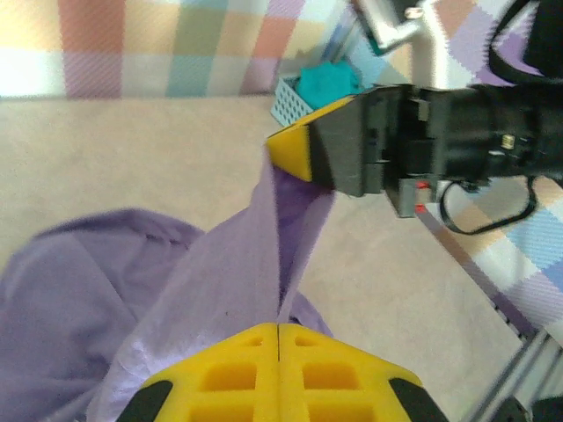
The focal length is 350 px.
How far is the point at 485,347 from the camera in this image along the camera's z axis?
0.572 m

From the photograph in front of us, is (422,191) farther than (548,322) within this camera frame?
No

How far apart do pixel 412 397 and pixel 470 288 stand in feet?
2.283

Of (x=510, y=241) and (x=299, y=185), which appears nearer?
(x=299, y=185)

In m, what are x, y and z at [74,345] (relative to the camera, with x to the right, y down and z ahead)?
(-0.187, 0.124, 0.317)

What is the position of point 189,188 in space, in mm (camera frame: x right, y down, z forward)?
(-136, -37, 541)

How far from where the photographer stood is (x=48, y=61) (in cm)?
51.2

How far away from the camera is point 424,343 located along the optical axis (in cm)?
52.9

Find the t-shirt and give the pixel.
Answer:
(230,265)

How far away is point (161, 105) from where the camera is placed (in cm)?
63.9

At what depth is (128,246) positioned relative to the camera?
0.429 metres

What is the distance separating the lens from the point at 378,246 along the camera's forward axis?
2.052 feet

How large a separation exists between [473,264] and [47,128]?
830 mm

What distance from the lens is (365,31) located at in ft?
0.656

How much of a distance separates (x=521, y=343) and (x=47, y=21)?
915mm

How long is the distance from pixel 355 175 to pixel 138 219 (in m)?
0.333

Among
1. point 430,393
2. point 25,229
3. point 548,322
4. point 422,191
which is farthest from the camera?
point 548,322

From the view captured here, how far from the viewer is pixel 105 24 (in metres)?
0.515
